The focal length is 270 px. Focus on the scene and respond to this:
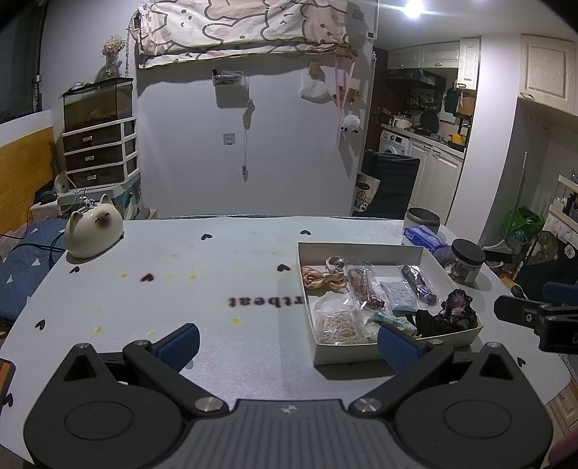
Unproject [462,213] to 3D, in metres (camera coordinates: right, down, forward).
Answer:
(1.398, -0.409, 1.814)

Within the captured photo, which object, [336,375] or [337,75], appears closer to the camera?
[336,375]

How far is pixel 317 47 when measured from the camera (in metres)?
0.927

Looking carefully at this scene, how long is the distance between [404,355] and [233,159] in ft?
4.300

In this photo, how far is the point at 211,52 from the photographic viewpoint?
34.75 inches

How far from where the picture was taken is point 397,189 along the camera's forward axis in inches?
59.18

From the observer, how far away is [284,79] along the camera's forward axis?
1041 mm

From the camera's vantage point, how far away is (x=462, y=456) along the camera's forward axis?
35 millimetres

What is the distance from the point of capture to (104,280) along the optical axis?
49.3 centimetres

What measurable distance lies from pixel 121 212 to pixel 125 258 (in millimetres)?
619

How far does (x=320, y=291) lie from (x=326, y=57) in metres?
1.118

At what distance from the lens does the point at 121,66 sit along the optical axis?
0.845 metres

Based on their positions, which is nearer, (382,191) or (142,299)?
(142,299)

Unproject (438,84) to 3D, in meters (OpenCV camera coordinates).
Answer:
(1.700, -2.033, 2.199)

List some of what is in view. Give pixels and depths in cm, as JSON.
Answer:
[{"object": "table", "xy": [224, 253], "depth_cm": 61.4}, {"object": "dark scrunchie", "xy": [459, 307], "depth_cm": 41.8}]

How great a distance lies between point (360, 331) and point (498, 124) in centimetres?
193.0

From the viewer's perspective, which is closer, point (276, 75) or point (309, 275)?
point (309, 275)

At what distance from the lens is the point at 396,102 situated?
2926 mm
